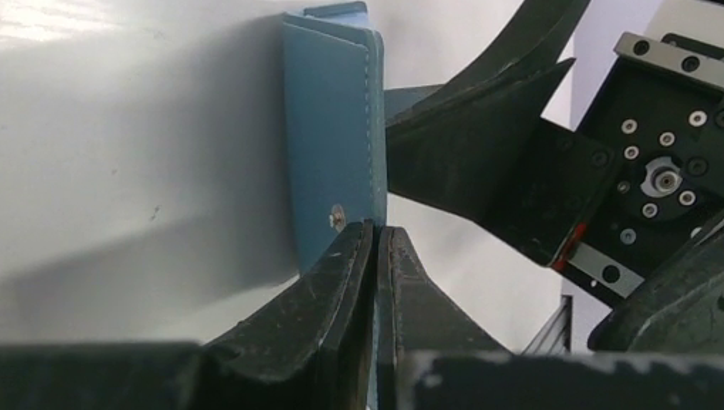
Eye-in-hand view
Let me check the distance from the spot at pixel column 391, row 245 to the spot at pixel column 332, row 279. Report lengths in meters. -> 0.023 meters
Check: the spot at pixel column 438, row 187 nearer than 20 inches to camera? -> Yes
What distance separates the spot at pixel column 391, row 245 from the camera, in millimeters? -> 124 millimeters
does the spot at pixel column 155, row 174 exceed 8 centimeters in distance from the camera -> Yes
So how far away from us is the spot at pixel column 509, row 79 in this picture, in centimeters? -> 21.8 centimeters
